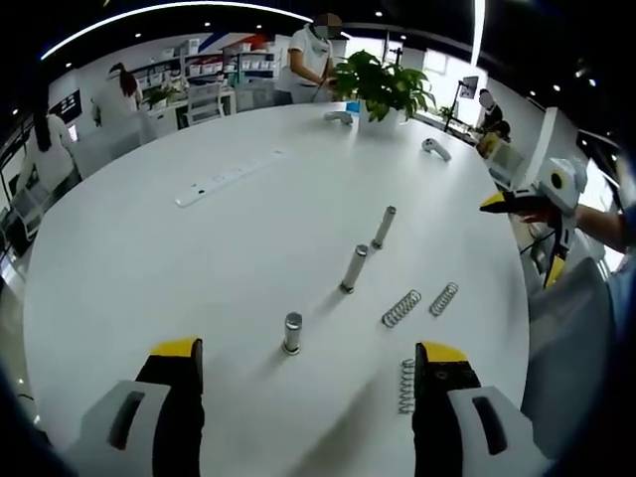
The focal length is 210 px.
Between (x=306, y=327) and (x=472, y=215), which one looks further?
(x=472, y=215)

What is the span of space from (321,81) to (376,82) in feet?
2.253

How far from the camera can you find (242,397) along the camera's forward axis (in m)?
0.129

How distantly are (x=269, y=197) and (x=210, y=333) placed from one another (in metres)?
0.221

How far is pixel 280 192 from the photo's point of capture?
0.330m

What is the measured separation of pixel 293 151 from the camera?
0.466 metres

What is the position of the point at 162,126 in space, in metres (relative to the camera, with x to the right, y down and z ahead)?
(-1.829, -1.466, 1.743)

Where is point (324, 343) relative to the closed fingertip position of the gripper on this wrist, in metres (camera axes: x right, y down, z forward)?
(0.007, 0.026, 0.054)

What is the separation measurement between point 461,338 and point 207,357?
25.7cm

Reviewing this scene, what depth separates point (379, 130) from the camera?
644mm

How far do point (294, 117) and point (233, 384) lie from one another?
36.56 inches

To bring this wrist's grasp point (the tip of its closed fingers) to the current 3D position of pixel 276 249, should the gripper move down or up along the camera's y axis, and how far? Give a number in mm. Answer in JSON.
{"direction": "up", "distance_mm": 55}

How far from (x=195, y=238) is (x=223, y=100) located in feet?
9.733

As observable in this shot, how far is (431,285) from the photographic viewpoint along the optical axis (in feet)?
0.732

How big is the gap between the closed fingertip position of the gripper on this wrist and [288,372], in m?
0.060

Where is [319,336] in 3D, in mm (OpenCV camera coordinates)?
(6, 79, 174)

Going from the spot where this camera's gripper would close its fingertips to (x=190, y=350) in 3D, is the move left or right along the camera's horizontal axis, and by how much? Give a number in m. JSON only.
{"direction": "left", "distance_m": 0.063}

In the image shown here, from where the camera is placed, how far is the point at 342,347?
0.169m

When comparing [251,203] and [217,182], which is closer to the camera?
[251,203]

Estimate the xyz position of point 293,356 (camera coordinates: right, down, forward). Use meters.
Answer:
(-0.016, 0.092, 0.159)

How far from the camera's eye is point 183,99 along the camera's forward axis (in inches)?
80.66

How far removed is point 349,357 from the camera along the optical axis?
0.162m

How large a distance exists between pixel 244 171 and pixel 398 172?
1.137 feet

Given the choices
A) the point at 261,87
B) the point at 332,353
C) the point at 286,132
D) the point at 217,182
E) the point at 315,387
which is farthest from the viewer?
the point at 261,87

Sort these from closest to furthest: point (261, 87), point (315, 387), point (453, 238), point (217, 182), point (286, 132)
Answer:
point (315, 387), point (453, 238), point (217, 182), point (286, 132), point (261, 87)

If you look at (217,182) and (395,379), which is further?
(217,182)

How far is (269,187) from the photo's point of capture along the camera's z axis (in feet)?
1.109
